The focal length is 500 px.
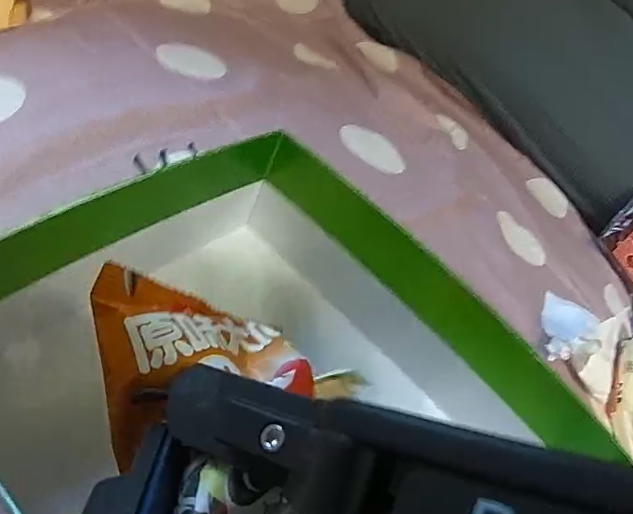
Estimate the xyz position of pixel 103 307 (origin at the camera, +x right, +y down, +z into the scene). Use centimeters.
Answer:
(-4.9, 1.1, 10.6)

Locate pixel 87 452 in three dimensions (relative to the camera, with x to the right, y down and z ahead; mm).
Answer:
(-91, 77, 170)

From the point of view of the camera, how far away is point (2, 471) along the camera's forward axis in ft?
0.485

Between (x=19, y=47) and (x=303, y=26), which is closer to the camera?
(x=19, y=47)

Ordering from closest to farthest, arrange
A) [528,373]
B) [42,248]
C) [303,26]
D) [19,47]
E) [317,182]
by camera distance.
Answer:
[42,248] < [528,373] < [317,182] < [19,47] < [303,26]

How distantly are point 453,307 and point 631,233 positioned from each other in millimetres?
457

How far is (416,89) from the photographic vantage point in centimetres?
63.4

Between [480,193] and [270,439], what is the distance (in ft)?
1.534

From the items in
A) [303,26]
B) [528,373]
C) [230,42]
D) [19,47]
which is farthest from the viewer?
[303,26]

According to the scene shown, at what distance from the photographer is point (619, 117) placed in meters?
0.589

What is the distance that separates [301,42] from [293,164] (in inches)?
15.48

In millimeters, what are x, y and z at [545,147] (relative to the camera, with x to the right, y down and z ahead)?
(321, -159, 629)

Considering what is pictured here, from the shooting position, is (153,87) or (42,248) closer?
(42,248)

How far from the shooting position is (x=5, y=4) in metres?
0.346

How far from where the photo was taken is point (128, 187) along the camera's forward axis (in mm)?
184

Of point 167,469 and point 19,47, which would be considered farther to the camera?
point 19,47

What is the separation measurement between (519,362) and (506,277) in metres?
0.199

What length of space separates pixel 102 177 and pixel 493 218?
1.178 feet

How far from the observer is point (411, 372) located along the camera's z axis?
0.259 m

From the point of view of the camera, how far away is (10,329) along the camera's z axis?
0.175 metres

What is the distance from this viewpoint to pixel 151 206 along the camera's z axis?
0.205 metres

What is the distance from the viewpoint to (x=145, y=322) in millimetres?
108

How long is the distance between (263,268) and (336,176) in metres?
0.070
